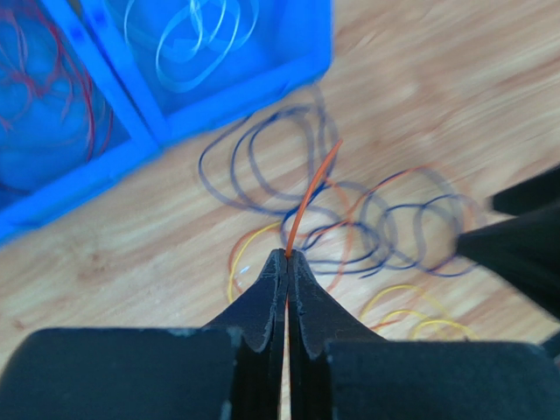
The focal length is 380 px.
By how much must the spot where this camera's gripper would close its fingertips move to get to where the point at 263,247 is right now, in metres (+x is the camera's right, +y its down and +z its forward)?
(-0.018, 0.014, 0.193)

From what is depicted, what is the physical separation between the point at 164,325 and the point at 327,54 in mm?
262

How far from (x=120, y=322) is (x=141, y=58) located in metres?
0.229

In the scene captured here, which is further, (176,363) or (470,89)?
(470,89)

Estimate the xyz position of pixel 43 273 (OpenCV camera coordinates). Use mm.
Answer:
(-195, 52, 313)

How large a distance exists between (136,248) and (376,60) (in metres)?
0.288

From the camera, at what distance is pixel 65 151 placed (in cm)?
32.0

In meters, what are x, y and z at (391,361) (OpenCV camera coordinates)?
(0.009, 0.013, 0.031)

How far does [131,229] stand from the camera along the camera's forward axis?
32.6cm

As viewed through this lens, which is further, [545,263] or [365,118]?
[365,118]

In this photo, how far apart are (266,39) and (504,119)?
0.261 metres

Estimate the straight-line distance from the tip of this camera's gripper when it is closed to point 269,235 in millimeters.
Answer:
195

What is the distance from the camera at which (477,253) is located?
0.769ft

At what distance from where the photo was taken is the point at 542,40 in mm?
407

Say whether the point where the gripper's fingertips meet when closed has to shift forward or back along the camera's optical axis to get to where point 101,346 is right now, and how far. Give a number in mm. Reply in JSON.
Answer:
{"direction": "back", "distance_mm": 117}

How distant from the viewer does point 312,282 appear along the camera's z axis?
109 millimetres

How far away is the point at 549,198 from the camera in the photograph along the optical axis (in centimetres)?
24.4

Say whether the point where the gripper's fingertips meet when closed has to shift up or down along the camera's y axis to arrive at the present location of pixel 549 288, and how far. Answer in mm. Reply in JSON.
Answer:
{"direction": "down", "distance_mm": 25}

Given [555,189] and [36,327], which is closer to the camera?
[555,189]

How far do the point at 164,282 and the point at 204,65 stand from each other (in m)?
0.196

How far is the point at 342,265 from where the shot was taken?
0.353 metres

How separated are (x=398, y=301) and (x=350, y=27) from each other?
0.894 feet

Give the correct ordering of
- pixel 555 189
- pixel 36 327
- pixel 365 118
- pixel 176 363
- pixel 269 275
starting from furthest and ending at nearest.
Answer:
1. pixel 365 118
2. pixel 36 327
3. pixel 555 189
4. pixel 269 275
5. pixel 176 363

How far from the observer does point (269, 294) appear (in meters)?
0.097

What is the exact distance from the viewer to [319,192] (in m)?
0.354

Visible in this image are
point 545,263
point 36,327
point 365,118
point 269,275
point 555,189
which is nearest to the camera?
point 269,275

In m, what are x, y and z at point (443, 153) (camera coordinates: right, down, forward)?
(0.166, -0.057, 0.378)
